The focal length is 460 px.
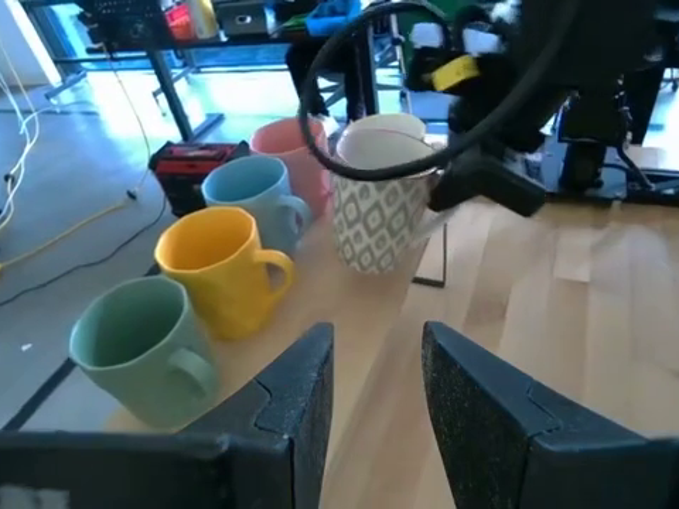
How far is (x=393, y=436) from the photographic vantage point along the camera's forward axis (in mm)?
491

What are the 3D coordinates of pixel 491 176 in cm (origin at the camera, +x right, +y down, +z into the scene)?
(9.2, -4.7, 27.8)

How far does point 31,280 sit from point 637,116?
2601mm

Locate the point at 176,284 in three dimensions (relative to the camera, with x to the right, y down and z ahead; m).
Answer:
(-0.127, 0.024, 0.353)

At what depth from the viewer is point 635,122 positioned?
102.5cm

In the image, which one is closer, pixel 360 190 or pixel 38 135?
pixel 360 190

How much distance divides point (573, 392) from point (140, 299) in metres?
0.45

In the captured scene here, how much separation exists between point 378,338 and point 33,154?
406.1cm

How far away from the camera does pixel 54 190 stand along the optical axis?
3.02 m

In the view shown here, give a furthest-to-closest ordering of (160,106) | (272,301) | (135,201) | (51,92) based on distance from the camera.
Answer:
(51,92) → (160,106) → (135,201) → (272,301)

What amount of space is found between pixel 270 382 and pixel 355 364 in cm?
32.5

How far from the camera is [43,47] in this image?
14.563 ft

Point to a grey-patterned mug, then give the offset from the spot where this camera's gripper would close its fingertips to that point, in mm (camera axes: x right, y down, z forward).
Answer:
(381, 212), offset (24, -53, 253)

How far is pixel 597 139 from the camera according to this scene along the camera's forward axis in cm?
67.5

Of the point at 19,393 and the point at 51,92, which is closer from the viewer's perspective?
the point at 19,393

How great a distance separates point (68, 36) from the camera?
14.411 ft

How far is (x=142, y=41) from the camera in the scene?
2332 mm

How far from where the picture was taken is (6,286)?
2.29 metres
